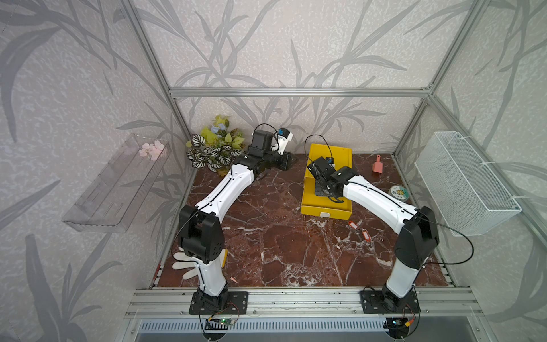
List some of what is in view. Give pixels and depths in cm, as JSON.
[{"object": "pink plastic scoop", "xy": [377, 166], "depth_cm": 115.6}, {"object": "pink artificial flower", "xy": [153, 150], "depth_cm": 78.2}, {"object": "white wire basket", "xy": [485, 205], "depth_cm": 58.9}, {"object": "aluminium frame crossbar", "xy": [174, 93], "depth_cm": 95.2}]
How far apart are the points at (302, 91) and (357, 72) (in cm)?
25.0
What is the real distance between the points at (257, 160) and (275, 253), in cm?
44.7
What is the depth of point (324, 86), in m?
0.966
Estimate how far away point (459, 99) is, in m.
0.834
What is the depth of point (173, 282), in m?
0.801
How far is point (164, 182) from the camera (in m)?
0.964
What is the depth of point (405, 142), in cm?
117.0
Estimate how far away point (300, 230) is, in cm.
93.1
